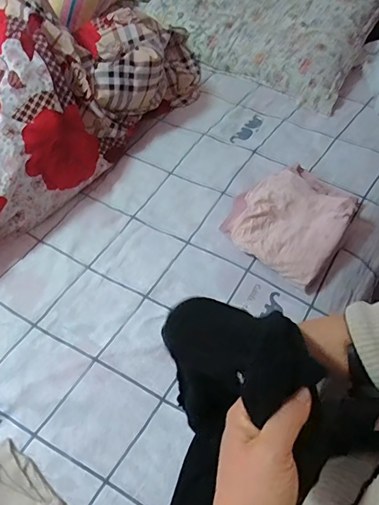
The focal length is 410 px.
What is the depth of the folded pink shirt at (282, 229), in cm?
90.3
